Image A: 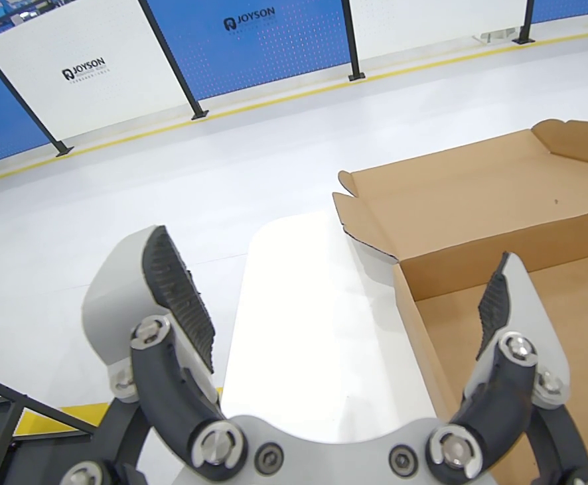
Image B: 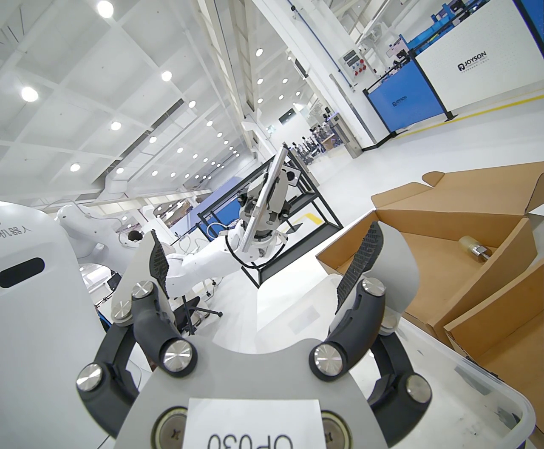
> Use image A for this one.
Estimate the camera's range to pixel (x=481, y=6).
2.24 metres
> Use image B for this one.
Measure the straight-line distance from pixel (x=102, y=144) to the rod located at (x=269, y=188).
4.96 metres
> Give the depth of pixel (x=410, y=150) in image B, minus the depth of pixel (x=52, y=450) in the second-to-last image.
1.99 metres
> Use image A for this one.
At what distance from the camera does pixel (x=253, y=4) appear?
2.38 metres
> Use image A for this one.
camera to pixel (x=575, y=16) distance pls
2.20 metres
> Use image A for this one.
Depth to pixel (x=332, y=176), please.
1.72 metres
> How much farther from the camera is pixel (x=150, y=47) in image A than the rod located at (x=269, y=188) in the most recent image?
2.31 metres
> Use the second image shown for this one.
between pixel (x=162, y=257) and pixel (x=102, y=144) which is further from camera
pixel (x=102, y=144)
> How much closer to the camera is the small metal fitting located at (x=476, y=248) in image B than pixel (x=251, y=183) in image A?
1.56 metres
